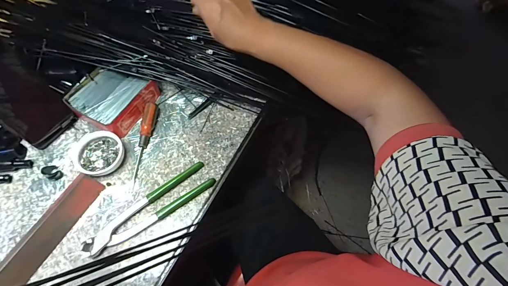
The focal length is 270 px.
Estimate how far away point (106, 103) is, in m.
0.442
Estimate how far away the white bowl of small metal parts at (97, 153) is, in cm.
42.9
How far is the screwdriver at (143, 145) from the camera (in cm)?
43.8
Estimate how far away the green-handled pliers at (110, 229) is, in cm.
39.9
